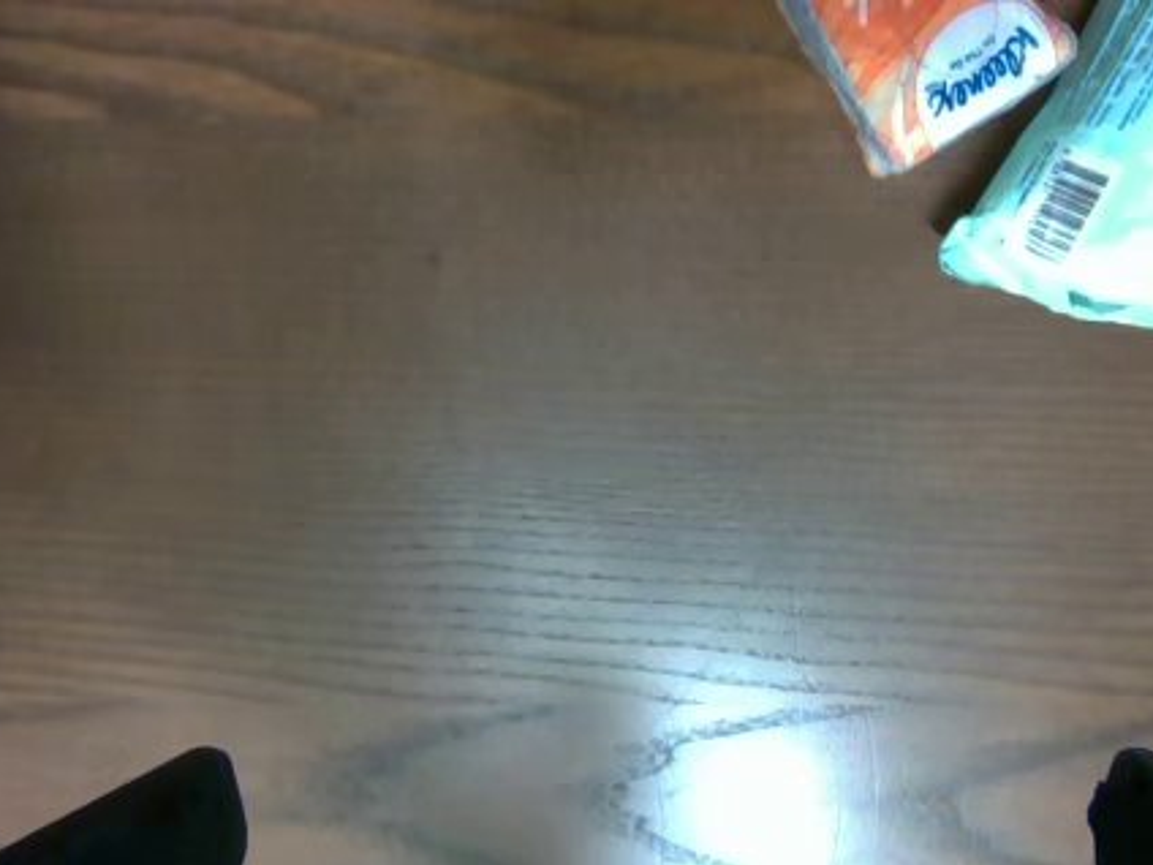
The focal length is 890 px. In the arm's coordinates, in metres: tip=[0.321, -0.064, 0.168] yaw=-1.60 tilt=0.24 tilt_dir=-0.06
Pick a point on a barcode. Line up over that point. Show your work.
Barcode: at (1072, 186)
Where the gripper would land: (653, 476)
Gap right in the image ≈ 0.103 m
Gap up in the image ≈ 0.082 m
Image right, in the arm's axes = (cos(yaw), sin(yaw)) = (cos(-1.60), sin(-1.60)) = (-0.029, -1.000)
Image up, in the arm's axes = (-sin(yaw), cos(yaw)) = (1.000, -0.029)
Move = gap right * image right + gap up * image up = 0.103 * (-0.029, -1.000) + 0.082 * (1.000, -0.029) = (0.079, -0.105) m
New position = tip + move = (0.321, -0.064) + (0.079, -0.105) = (0.400, -0.169) m
Distance to move = sqrt(0.079^2 + (-0.105)^2) = 0.131 m
Lined up to begin with (within 0.02 m)? 0.131 >= 0.02, so no
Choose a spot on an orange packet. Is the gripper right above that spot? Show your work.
Orange packet: at (928, 63)
Where the gripper would land: (653, 476)
Gap right in the image ≈ 0.064 m
Gap up in the image ≈ 0.109 m
Image right, in the arm's axes = (cos(yaw), sin(yaw)) = (cos(-1.60), sin(-1.60)) = (-0.029, -1.000)
Image up, in the arm's axes = (-sin(yaw), cos(yaw)) = (1.000, -0.029)
Move = gap right * image right + gap up * image up = 0.064 * (-0.029, -1.000) + 0.109 * (1.000, -0.029) = (0.107, -0.067) m
New position = tip + move = (0.321, -0.064) + (0.107, -0.067) = (0.428, -0.131) m
Distance to move = sqrt(0.107^2 + (-0.067)^2) = 0.126 m
Lined up (within 0.02 m)? 0.126 >= 0.02, so no
